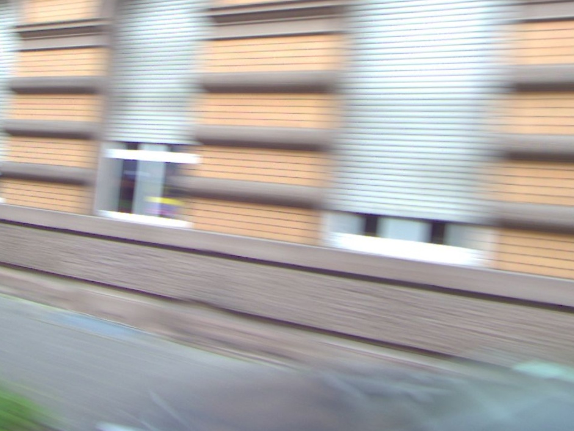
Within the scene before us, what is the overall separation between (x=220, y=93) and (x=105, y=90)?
1817 mm

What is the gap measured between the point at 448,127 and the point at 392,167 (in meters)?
0.63

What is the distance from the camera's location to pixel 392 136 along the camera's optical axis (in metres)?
6.42

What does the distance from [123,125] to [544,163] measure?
488cm

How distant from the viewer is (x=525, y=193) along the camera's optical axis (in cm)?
561

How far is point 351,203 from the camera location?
652 centimetres

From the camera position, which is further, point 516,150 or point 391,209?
point 391,209

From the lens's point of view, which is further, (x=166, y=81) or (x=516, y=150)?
(x=166, y=81)

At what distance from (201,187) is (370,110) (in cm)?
198

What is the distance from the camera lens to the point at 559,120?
5.53 meters

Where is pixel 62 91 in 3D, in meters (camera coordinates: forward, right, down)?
(7.73, -3.00, -1.60)

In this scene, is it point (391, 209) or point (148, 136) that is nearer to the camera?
point (391, 209)

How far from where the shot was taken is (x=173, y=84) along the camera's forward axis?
295 inches

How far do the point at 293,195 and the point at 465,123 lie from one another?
1.76m

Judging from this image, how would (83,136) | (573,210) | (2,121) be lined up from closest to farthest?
1. (573,210)
2. (83,136)
3. (2,121)

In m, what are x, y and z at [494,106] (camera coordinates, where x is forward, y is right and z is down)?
(5.89, 1.85, -0.95)

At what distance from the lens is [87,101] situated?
759cm

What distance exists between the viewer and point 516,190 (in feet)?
18.5

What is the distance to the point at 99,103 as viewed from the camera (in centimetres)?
768

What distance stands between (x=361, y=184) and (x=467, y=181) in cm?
101

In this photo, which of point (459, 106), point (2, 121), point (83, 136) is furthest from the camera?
point (2, 121)

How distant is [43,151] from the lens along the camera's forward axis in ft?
25.8

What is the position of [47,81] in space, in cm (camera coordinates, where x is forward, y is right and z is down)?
(775, -321, -175)
